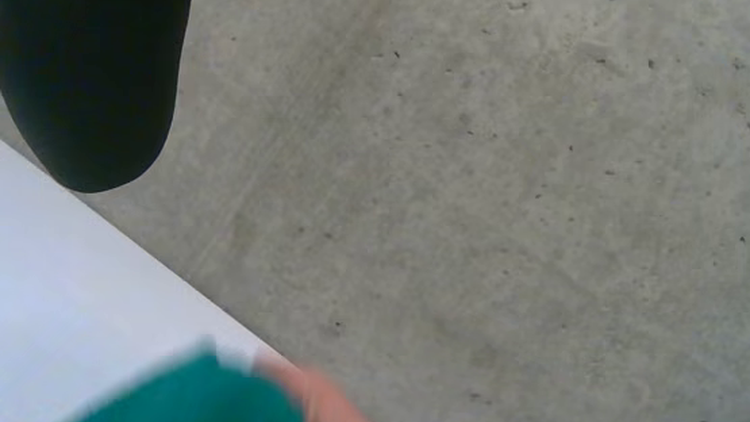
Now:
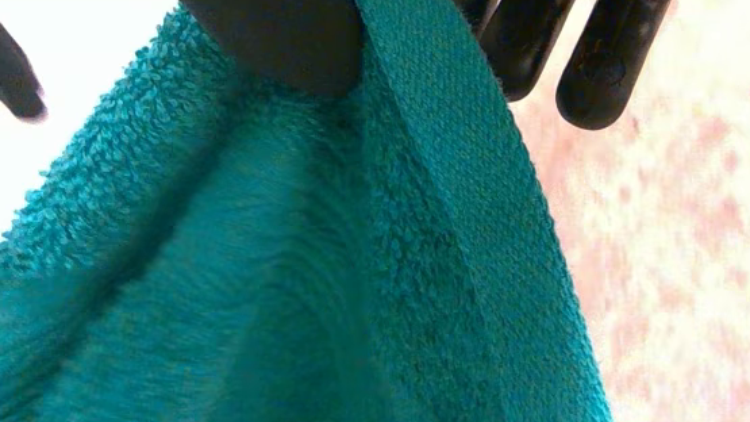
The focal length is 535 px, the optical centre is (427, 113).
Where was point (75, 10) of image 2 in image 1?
out of view
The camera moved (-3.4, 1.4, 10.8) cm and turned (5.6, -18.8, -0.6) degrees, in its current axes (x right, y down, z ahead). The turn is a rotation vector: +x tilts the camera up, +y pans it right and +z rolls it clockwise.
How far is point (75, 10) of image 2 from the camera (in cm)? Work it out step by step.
Match in image 1: out of view, so can't triangulate
Depth ≈ 72.9 cm
